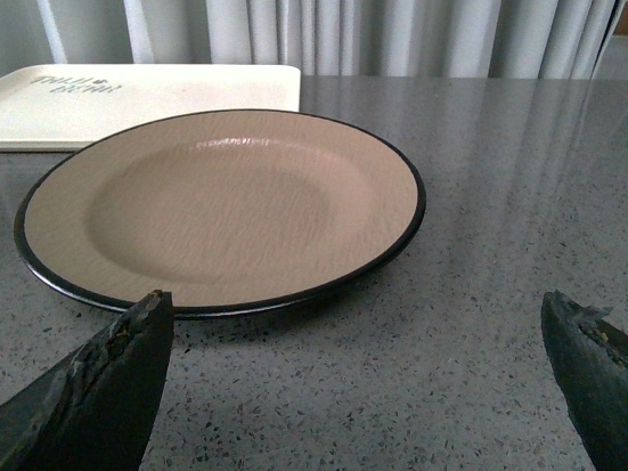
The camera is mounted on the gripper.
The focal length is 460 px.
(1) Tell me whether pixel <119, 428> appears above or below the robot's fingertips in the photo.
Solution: below
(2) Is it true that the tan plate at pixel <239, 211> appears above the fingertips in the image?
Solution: yes
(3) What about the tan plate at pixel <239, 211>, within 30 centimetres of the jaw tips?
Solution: yes
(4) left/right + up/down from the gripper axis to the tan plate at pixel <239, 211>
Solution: left by 5.4 centimetres; down by 8.3 centimetres
